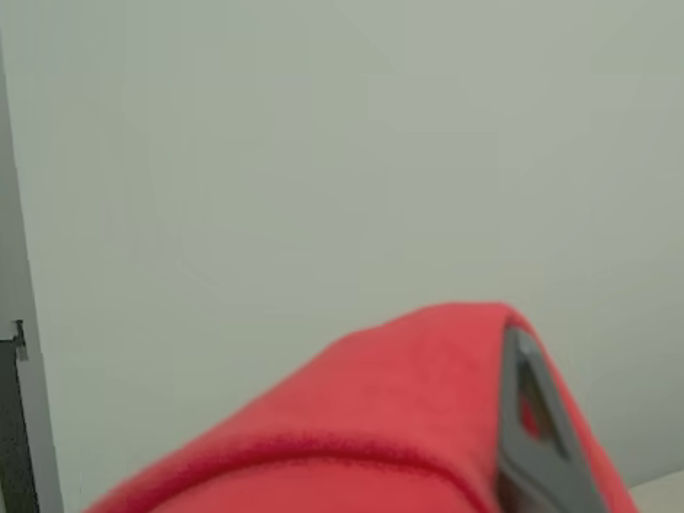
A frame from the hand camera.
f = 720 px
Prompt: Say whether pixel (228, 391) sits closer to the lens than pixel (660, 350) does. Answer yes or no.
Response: yes

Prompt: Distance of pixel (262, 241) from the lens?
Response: 650 millimetres

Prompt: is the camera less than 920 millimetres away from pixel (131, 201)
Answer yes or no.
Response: yes

